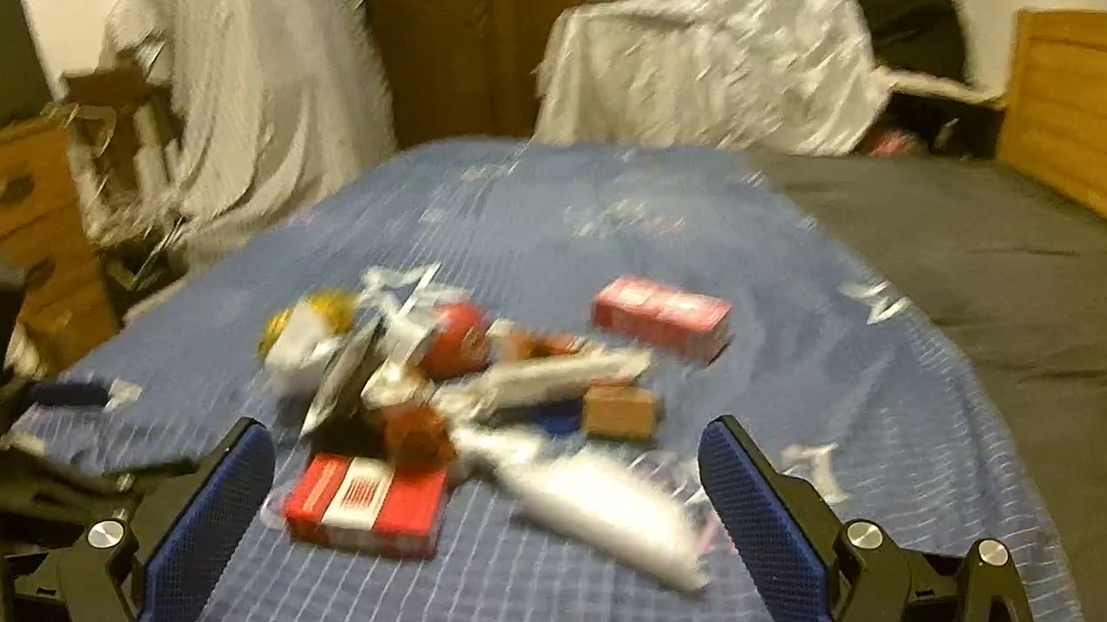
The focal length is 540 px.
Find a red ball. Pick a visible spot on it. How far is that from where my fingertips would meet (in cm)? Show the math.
Where the fingertips would meet: pixel (491, 422), depth ≈ 12.9 cm
Red ball: pixel (460, 350), depth ≈ 42.8 cm
Forward = object depth − fingertip depth = 42.8 − 12.9 = 29.9 cm
Right of the fingertips ≈ -2.3 cm
Down from the fingertips ≈ 2.4 cm
Distance = √(forward² + right² + down²) = √(29.9² + (-2.3)² + 2.4²) = 30.1 cm
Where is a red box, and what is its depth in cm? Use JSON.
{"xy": [349, 502], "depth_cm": 27.7}
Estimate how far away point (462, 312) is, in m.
0.445
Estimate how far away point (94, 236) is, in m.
1.030
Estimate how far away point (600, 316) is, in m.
0.507
